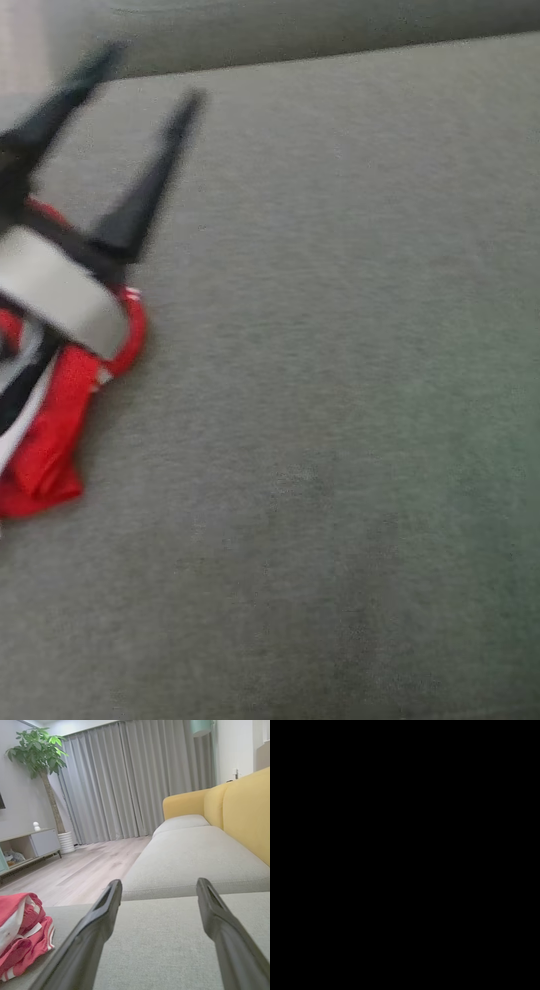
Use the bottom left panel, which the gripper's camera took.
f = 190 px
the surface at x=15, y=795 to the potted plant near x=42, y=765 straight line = 0.66 m.
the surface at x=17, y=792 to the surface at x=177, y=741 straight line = 2.64 m.
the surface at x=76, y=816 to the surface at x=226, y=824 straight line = 3.29 m.
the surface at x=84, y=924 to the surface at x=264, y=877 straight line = 0.62 m.
